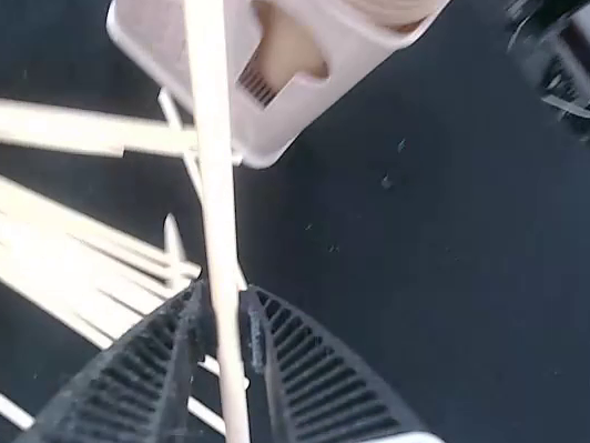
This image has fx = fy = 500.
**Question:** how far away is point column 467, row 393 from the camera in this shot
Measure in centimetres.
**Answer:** 36.8 centimetres

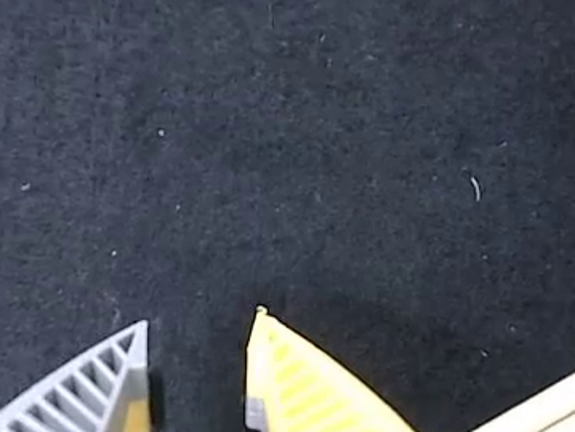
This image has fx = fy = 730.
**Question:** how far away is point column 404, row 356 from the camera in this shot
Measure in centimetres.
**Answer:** 14.5 centimetres

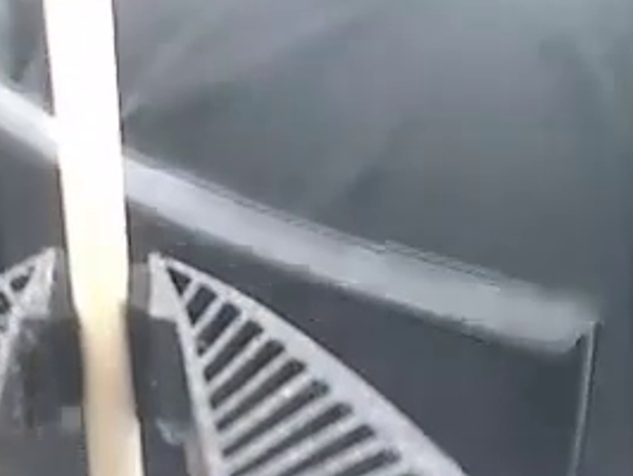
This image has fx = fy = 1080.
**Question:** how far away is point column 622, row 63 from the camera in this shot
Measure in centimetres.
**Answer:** 52.1 centimetres

